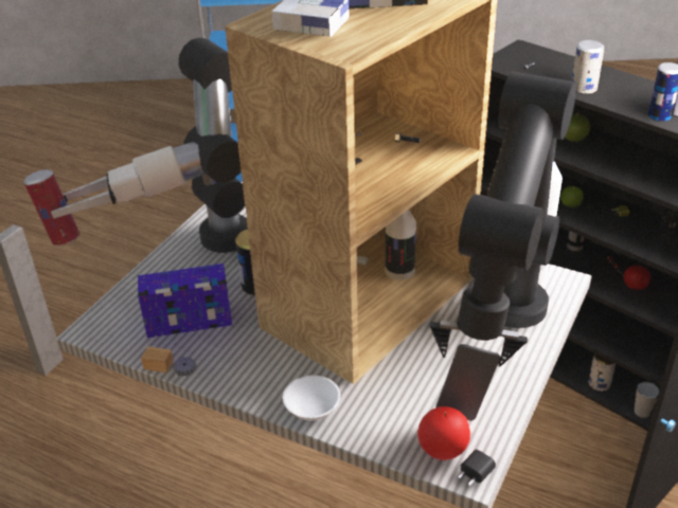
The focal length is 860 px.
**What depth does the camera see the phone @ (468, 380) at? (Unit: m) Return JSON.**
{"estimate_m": 1.36}

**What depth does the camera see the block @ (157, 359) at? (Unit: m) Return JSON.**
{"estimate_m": 1.52}

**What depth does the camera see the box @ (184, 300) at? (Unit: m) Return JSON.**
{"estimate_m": 1.57}

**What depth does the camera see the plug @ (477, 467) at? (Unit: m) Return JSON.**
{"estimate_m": 1.32}

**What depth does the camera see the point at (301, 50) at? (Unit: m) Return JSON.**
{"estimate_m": 1.18}

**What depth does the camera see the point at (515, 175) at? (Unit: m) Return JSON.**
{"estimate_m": 1.23}

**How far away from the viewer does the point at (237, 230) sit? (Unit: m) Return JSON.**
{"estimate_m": 1.81}

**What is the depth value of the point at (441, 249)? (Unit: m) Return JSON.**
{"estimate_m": 1.71}

